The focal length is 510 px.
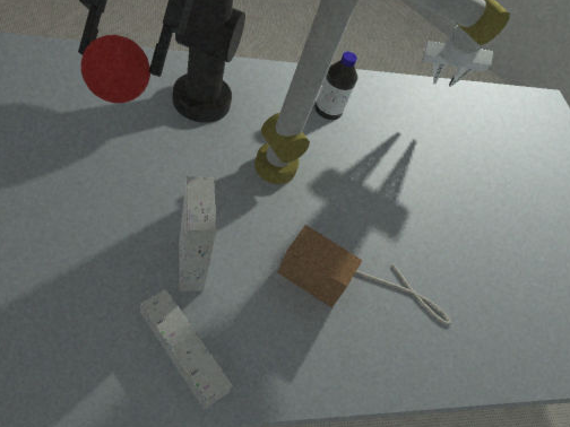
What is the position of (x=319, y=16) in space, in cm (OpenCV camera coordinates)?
(4.9, -28.2, 72.9)

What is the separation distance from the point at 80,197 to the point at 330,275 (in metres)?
0.447

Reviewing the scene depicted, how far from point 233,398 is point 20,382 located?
0.957 ft

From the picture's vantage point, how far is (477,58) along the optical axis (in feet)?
3.185

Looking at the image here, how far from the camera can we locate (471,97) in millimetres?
1290

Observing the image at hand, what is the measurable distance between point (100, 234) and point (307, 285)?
1.163 ft

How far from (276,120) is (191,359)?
17.27 inches

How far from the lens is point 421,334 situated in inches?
34.43

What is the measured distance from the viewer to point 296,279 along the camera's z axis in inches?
33.91

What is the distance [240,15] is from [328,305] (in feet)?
1.721

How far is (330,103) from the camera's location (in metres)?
1.089

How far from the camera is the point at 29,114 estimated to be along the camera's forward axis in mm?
951

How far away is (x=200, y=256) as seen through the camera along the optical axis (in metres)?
0.735

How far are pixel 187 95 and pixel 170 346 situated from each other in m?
0.518

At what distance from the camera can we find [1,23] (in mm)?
2366

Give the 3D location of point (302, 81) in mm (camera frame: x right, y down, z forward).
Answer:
(28, -209, 810)

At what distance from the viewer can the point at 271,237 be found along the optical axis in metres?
0.918

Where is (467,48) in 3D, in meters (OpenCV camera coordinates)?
(0.325, -0.295, 0.906)
